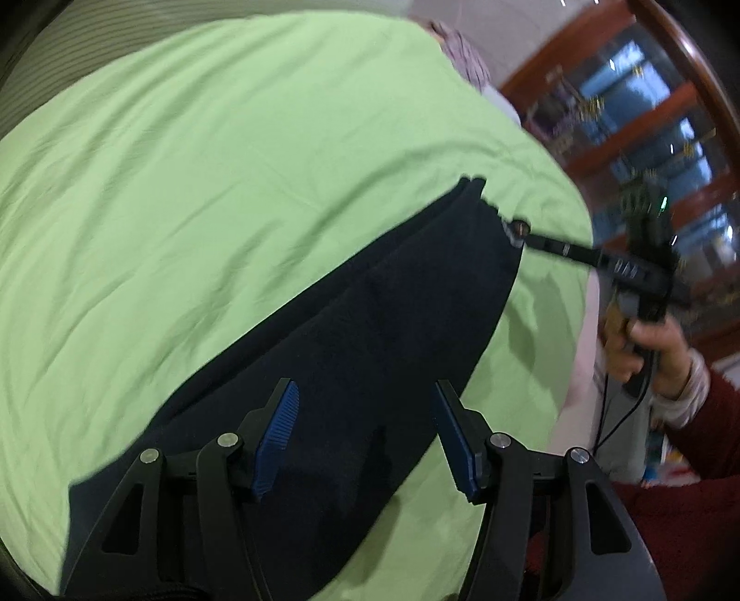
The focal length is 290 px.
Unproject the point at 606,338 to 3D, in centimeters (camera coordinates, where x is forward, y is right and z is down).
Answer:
(175.2, 199.0, 24.5)

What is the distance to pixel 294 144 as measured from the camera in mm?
225

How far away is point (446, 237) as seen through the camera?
0.851ft

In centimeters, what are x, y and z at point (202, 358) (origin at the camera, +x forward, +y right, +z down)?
(15.5, -10.2, 3.1)

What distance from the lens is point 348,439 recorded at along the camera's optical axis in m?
0.172

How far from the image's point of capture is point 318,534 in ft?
0.469

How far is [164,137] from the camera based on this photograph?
0.165 m

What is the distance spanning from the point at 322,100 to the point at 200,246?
0.217 m

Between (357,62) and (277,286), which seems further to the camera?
(357,62)

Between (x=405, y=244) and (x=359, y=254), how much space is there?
44 mm

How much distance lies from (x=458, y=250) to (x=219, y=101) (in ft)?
0.918

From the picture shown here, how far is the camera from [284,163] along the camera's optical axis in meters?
0.215

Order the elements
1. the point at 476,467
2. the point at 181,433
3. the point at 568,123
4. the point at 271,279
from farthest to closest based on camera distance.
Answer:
the point at 568,123, the point at 271,279, the point at 181,433, the point at 476,467

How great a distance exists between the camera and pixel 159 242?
0.157 m

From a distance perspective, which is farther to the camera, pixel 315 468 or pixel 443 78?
pixel 443 78

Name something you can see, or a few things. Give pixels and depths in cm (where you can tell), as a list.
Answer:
- green bed sheet (185, 185): 17.2 cm
- wooden glass-fronted cabinet (670, 139)

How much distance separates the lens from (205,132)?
7.32 inches

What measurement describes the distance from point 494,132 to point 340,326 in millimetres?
486
